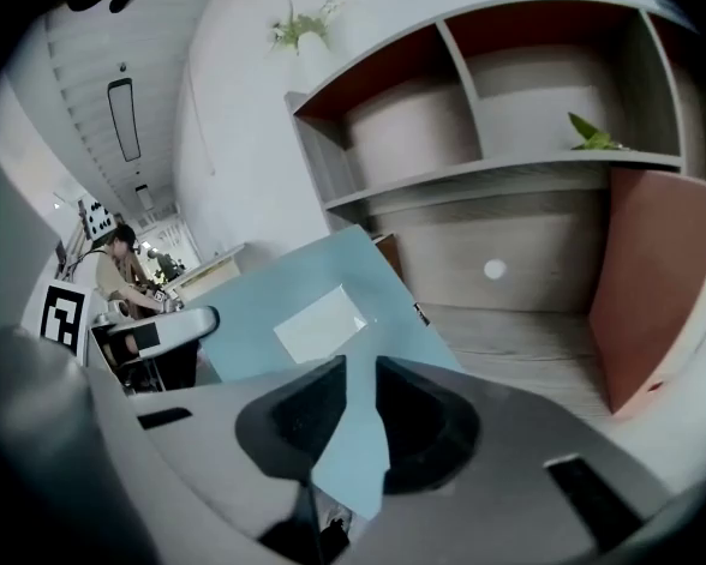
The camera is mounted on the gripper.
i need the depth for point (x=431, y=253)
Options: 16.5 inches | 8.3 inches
16.5 inches
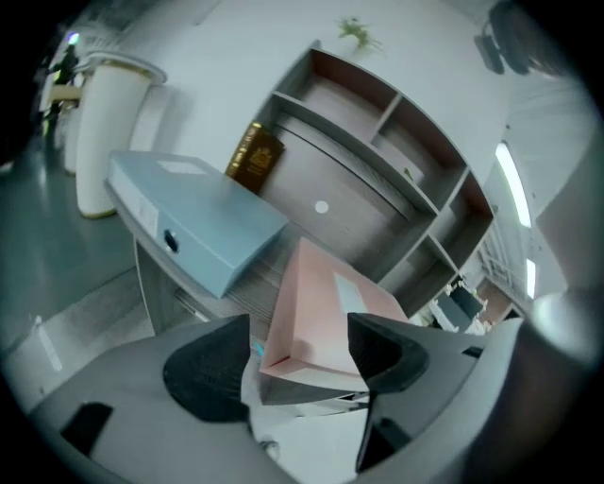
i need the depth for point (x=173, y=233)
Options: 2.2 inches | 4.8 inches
4.8 inches
